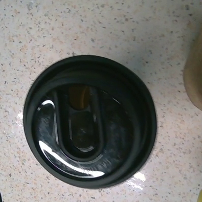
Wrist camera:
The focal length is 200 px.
gripper aim correction toward the takeout coffee at (89, 120) (cm): left by 0.4 / up by 2.4
the takeout coffee at (89, 120) depth estimate (cm): 11.3
